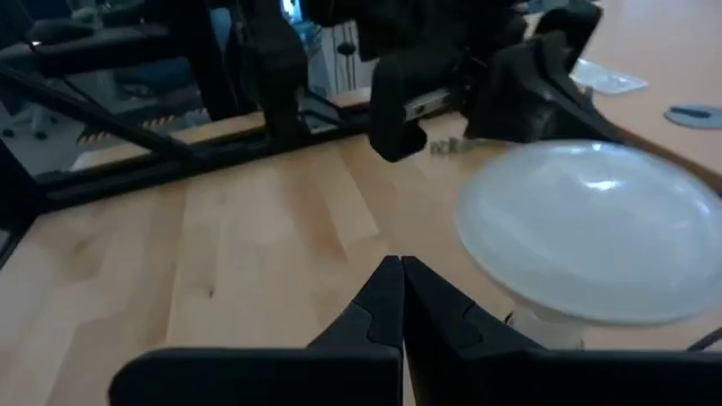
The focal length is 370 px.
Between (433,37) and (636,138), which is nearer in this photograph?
(433,37)

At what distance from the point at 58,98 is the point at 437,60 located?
0.476m

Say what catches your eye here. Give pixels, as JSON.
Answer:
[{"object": "globe", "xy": [592, 227]}]

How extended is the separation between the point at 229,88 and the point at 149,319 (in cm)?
68.3

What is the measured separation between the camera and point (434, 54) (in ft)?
0.672

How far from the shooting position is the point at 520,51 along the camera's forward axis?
21.4 centimetres

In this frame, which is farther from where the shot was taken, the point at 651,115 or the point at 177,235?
the point at 651,115

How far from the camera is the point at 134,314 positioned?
1.123 ft

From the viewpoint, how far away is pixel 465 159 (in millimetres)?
486

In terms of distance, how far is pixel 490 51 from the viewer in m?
0.217

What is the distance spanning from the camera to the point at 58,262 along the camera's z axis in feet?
1.360

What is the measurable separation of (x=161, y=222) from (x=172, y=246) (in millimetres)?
56

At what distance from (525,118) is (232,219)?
13.56 inches

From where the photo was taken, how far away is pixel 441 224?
15.42 inches

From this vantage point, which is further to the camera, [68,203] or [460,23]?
[68,203]

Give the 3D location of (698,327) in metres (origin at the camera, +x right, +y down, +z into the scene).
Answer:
(0.249, 0.092, 0.273)

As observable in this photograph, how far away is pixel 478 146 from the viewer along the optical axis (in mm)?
508

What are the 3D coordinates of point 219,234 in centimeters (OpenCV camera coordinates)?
(-16.8, 3.3, 42.2)
